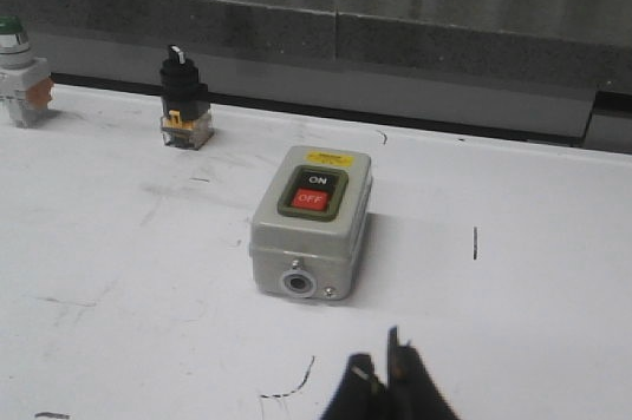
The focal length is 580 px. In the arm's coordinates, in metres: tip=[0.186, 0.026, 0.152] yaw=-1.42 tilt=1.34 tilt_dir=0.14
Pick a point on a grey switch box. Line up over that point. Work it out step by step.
Grey switch box: at (311, 235)
Spot straight below the gripper: below the picture
Gap right in the picture ≈ -0.034 m
Gap up in the picture ≈ 0.179 m
Picture right, in the arm's axes = (cos(yaw), sin(yaw)) = (cos(-1.42), sin(-1.42)) = (0.150, -0.989)
Picture up, in the arm's axes = (-sin(yaw), cos(yaw)) = (0.989, 0.150)
Move = gap right × picture right + gap up × picture up = -0.034 × (0.150, -0.989) + 0.179 × (0.989, 0.150) = (0.172, 0.060) m
Target = tip + move = (0.186, 0.026) + (0.172, 0.060) = (0.358, 0.086) m
Distance to move = √(0.172² + 0.060²) = 0.182 m
Lined up already (within 0.02 m)? 0.182 ≥ 0.02, so no
